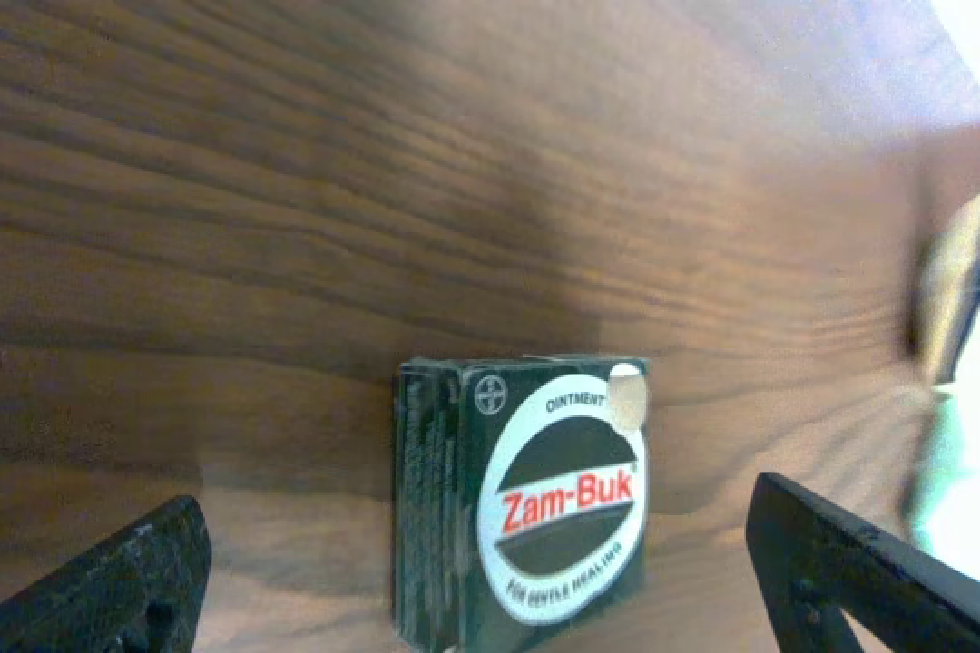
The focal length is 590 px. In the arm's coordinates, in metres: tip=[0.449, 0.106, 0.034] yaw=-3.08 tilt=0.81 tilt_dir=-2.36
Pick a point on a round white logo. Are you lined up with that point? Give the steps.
Round white logo: at (527, 505)
Where the gripper would land, going straight down: (347, 497)
Error right in the picture ≈ 0.028 m
Error up in the picture ≈ -0.001 m
Picture right, in the arm's axes = (cos(yaw), sin(yaw)) = (cos(-3.08), sin(-3.08)) = (-0.998, -0.062)
Picture up, in the arm's axes = (-sin(yaw), cos(yaw)) = (0.062, -0.998)
Move = error right * picture right + error up * picture up = 0.028 * (-0.998, -0.062) + (-0.001) * (0.062, -0.998) = (-0.028, -0.001) m
Target = tip + move = (0.449, 0.106) + (-0.028, -0.001) = (0.421, 0.105) m
Length of the move = sqrt((-0.028)^2 + (-0.001)^2) = 0.028 m
Lined up (within 0.02 m)? 0.028 >= 0.02, so no
